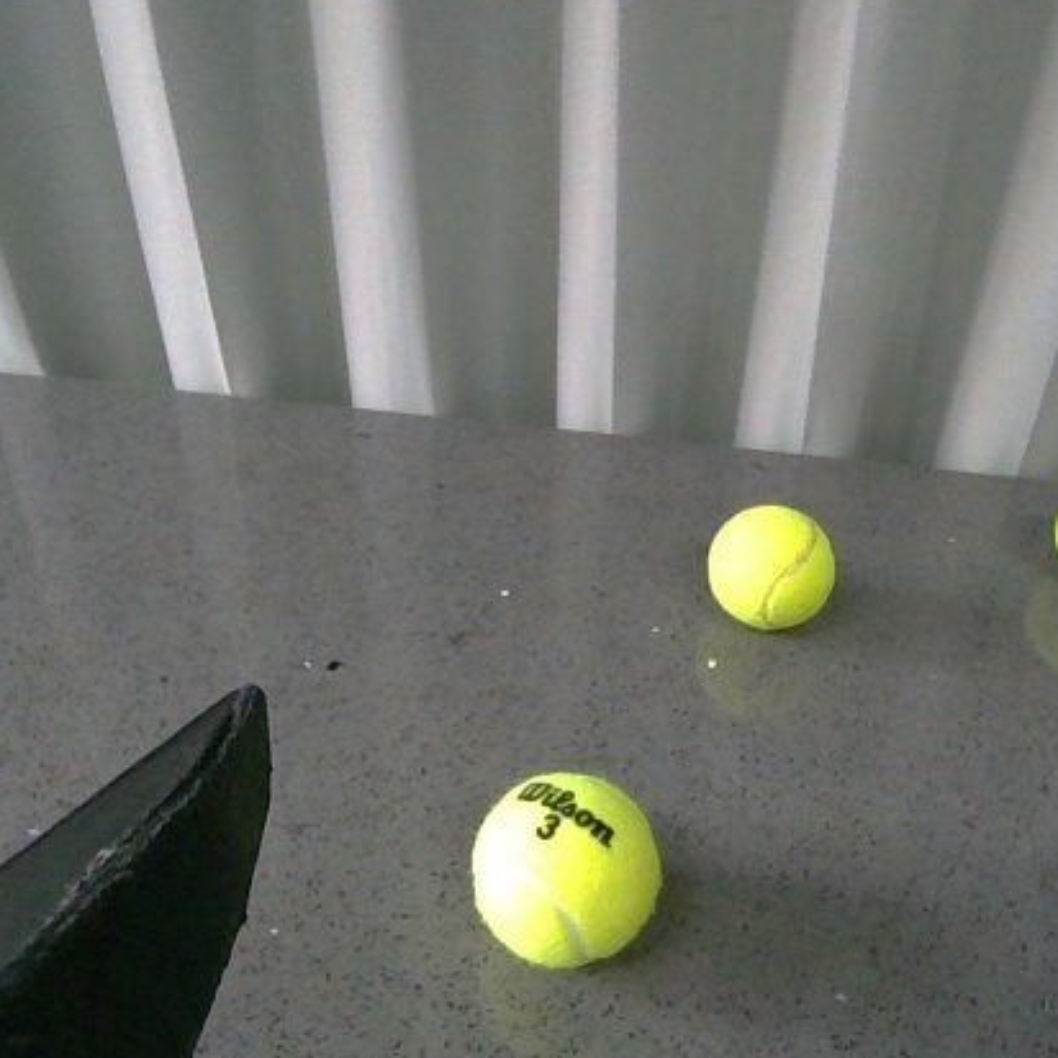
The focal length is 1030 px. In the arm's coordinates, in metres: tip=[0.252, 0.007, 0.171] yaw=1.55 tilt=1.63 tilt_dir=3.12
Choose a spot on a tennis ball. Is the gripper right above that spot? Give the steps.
Tennis ball: at (568, 866)
Where the gripper would land: below the image
Error right in the image ~ -0.009 m
Error up in the image ~ 0.175 m
Image right, in the arm's axes = (cos(yaw), sin(yaw)) = (cos(1.55), sin(1.55)) = (0.021, 1.000)
Image up, in the arm's axes = (-sin(yaw), cos(yaw)) = (-1.000, 0.021)
Move = error right * image right + error up * image up = -0.009 * (0.021, 1.000) + 0.175 * (-1.000, 0.021) = (-0.175, -0.005) m
Target = tip + move = (0.252, 0.007) + (-0.175, -0.005) = (0.077, 0.002) m
Distance to move = sqrt((-0.175)**2 + (-0.005)**2) = 0.175 m
Lined up (within 0.02 m)? 0.175 >= 0.02, so no
